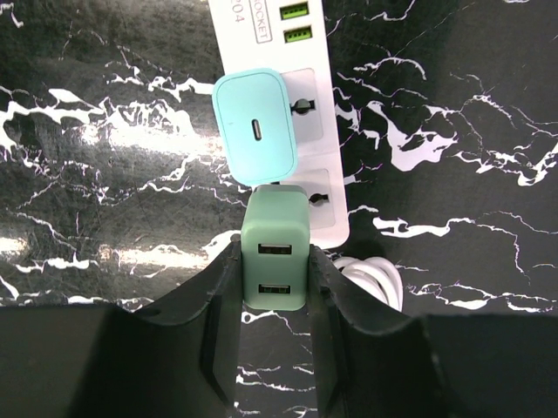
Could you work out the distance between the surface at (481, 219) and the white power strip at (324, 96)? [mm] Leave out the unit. 141
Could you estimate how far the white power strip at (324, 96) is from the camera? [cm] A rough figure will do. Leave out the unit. 16
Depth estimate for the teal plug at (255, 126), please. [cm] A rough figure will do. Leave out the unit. 13
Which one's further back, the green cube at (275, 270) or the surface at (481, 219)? surface at (481, 219)
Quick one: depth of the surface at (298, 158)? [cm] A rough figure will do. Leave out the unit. 17
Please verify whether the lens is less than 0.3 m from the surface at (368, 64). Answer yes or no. yes
